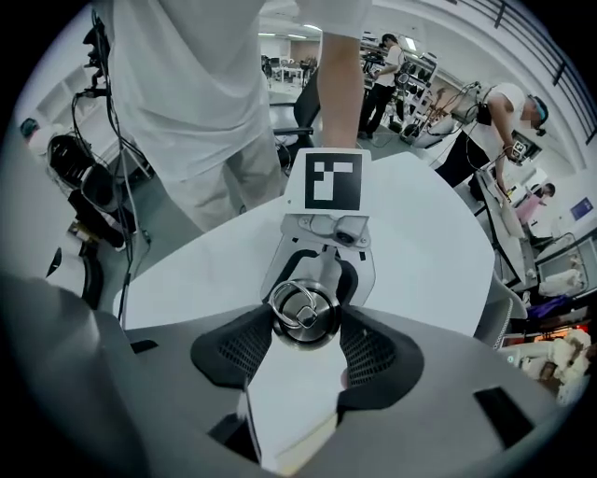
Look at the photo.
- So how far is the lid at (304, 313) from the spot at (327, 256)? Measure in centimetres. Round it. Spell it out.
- seventeen centimetres
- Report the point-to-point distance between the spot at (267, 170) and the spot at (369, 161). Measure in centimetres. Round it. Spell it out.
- forty-two centimetres
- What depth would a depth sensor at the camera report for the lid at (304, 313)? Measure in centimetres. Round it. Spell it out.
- nine centimetres
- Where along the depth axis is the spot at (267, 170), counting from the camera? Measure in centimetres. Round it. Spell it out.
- forty-five centimetres
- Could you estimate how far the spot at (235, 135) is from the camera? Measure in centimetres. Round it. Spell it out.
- twenty-nine centimetres
